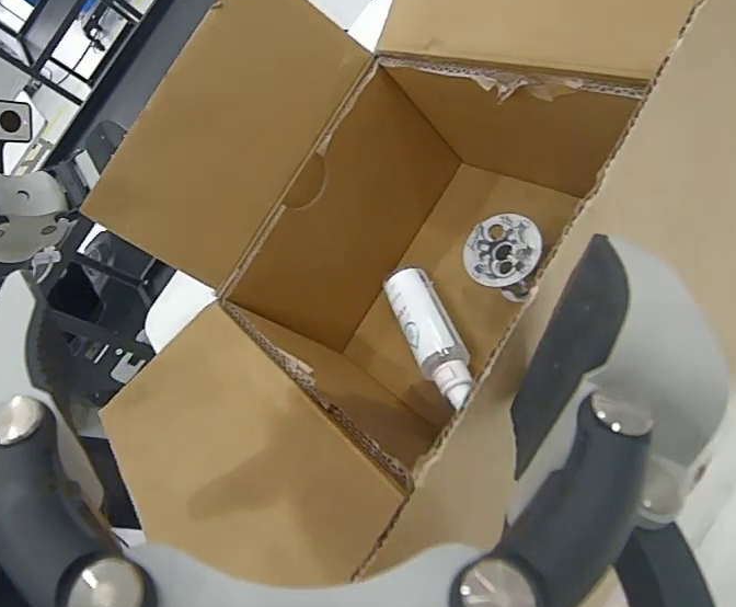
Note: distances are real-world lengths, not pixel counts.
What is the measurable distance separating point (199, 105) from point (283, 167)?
80 millimetres

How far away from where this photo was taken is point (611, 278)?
0.086 metres

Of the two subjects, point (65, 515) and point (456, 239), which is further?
point (456, 239)

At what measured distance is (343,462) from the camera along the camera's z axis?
0.937 ft

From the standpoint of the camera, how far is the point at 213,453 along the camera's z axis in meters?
0.322

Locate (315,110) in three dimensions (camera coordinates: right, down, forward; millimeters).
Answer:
(-41, -145, 399)

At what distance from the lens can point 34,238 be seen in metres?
0.365

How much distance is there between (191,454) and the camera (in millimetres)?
329

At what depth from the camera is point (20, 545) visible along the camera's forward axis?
6.9 centimetres

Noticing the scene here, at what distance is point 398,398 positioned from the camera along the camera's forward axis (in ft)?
1.523

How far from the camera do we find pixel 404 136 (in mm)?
450

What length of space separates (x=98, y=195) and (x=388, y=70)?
24.5 cm

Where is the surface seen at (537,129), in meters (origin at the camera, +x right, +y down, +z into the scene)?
(0.116, -0.114, 0.356)

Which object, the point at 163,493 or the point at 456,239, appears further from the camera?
the point at 456,239

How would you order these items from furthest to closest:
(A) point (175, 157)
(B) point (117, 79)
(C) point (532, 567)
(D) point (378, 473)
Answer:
(B) point (117, 79)
(A) point (175, 157)
(D) point (378, 473)
(C) point (532, 567)

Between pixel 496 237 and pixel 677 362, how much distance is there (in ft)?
1.086

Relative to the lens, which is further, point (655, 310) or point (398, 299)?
point (398, 299)

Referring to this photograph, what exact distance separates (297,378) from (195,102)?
0.222 metres

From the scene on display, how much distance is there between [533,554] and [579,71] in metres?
0.275

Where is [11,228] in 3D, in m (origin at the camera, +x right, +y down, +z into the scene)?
(-0.245, -0.046, 0.345)

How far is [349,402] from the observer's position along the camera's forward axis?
1.174ft

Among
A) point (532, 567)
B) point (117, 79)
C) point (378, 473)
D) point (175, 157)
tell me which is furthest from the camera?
point (117, 79)

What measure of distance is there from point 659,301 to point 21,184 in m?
0.408
